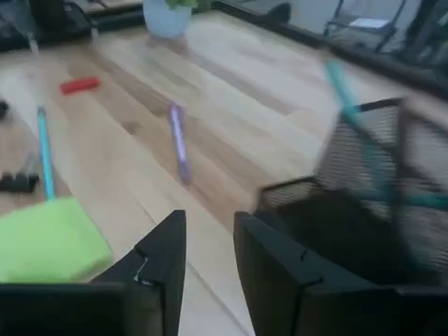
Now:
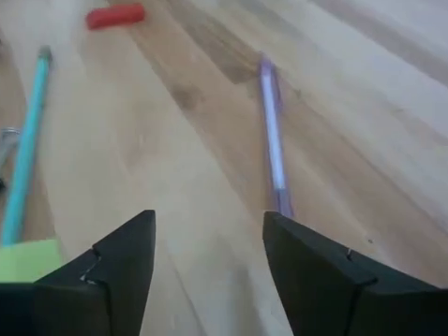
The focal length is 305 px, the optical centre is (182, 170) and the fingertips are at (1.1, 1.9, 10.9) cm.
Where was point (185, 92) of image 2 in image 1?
[129, 124]
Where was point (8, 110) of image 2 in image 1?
[27, 143]
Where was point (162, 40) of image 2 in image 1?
[112, 97]
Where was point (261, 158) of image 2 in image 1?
[174, 151]
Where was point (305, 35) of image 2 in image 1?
[198, 88]
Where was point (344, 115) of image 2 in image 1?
[217, 127]
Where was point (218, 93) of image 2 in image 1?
[150, 123]
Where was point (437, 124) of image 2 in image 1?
[264, 127]
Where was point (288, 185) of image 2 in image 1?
[188, 160]
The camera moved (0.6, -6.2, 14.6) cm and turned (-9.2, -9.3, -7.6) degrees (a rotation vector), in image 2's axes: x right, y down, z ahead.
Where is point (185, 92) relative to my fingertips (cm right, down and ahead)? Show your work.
Match in image 1: (129, 124)
Lens distortion: small
Without the rotation = (129, 124) rotated by (9.2, 9.3, 7.6) degrees = (188, 70)
Shift in y = 70 - 92 = -22 px
Pixels from centre = 70 - 170 = -100 px
Depth = (focal length × move down - pixels from centre × move ahead) / shift = (305 × (-6.2) - (-100) × 14.6) / (-22) = (-1891 - (-1460)) / (-22) = -431 / (-22) = 19.6 cm
Right of the camera = (x - centre x) × depth / focal length = (185 - 182) × 19.6 / 305 = 0.2 cm
Down from the camera = (y - centre y) × depth / focal length = (92 - 170) × 19.6 / 305 = -5.0 cm
From the fingertips = (right, down, depth) - fingertips = (0.2, -5.0, 19.6) - (1.1, 1.9, 10.9) = (-0.9, -6.9, 8.7) cm
Between the fingers? no
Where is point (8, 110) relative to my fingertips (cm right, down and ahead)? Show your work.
Match in image 1: (27, 143)
Lens distortion: small
Without the rotation = (27, 143) rotated by (9.2, 9.3, 7.6) degrees = (89, 79)
Shift in x = 89 - 8 = 81 px
Pixels from centre = 89 - 182 = -93 px
Depth = (focal length × move right - pixels from centre × move ahead) / shift = (305 × 0.6 - (-93) × 14.6) / 81 = (183 - (-1357.8)) / 81 = 1540.8 / 81 = 19.0 cm
Right of the camera = (x - centre x) × depth / focal length = (8 - 182) × 19.0 / 305 = -10.8 cm
Down from the camera = (y - centre y) × depth / focal length = (110 - 170) × 19.0 / 305 = -3.7 cm
From the fingertips = (right, down, depth) - fingertips = (-10.8, -3.7, 19.0) - (1.1, 1.9, 10.9) = (-11.9, -5.6, 8.1) cm
Between the fingers? no
